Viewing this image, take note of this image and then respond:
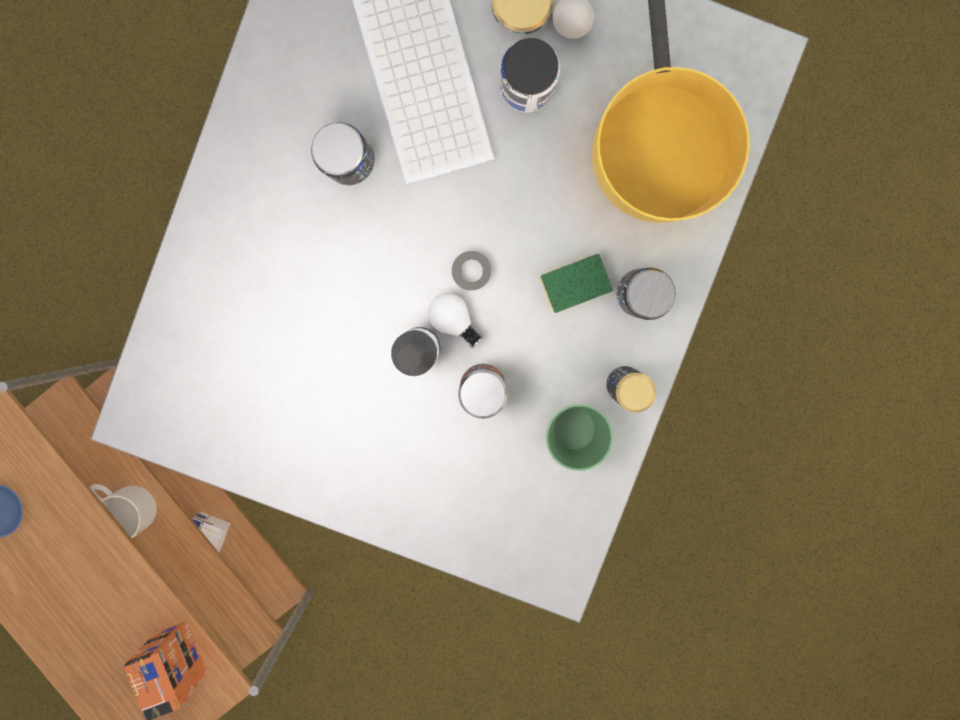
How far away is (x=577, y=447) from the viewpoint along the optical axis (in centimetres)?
168.1

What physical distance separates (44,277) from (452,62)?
4.354 feet

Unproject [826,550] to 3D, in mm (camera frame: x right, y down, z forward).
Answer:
(767, 422, 2600)

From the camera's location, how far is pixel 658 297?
1565mm

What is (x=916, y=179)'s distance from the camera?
100.26 inches

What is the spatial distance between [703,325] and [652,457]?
12.23 inches

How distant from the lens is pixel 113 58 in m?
2.537

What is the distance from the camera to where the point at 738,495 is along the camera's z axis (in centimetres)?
259.3

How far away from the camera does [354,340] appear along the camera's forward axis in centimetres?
167.7

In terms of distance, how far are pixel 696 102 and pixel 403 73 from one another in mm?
412

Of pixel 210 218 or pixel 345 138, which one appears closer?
pixel 345 138

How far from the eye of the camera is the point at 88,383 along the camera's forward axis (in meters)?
2.583

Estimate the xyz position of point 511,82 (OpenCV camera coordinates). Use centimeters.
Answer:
(4.0, -35.5, 150.2)

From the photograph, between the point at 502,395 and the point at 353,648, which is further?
the point at 353,648

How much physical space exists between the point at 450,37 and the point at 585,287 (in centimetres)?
39.5

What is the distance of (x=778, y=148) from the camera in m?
2.543

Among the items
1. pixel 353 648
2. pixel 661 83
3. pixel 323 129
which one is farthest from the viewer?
pixel 353 648
